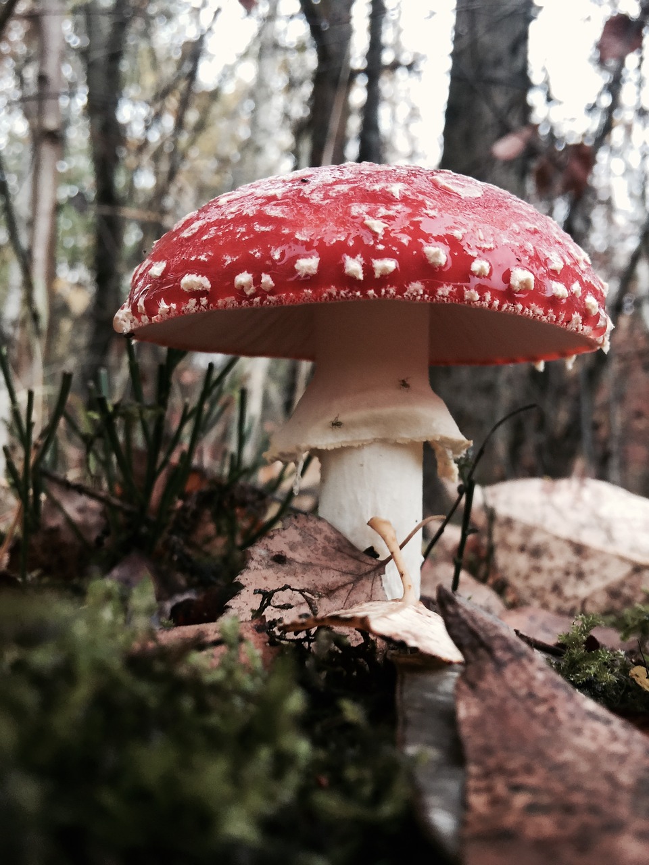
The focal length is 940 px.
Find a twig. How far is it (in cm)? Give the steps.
Position in the image: (469, 496)
Edge pixels: (451, 587), (514, 409)
Size in pixels = √((514 - 451)² + (587 - 409)²) = 189 px
Real size ≈ 5.2 cm
Distance from the camera = focal length × real size / size in pixels = 940 × 5.2 / 189 = 25.9 cm
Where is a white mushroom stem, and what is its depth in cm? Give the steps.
Position in the image: (373, 423)
Edge pixels: (365, 301), (389, 597)
Size in pixels = √((389 - 365)² + (597 - 301)²) = 297 px
Real size ≈ 8.0 cm
Distance from the camera = focal length × real size / size in pixels = 940 × 8.0 / 297 = 25.3 cm
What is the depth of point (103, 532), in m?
0.314
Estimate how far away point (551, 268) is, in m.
0.222
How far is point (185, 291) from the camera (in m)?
0.217
